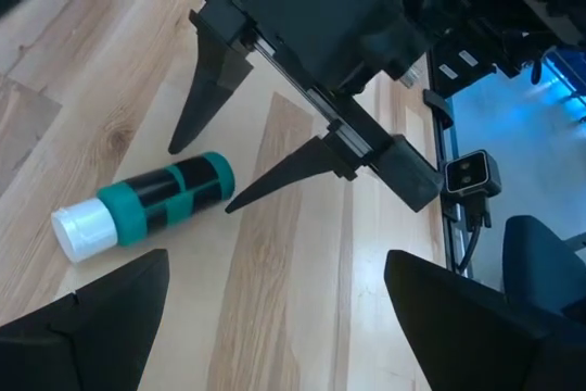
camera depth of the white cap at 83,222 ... 0.17 metres
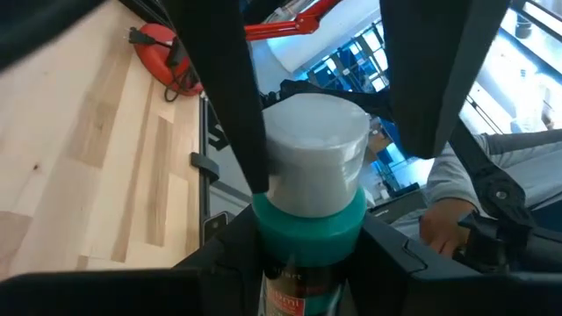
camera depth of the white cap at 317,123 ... 0.07 metres
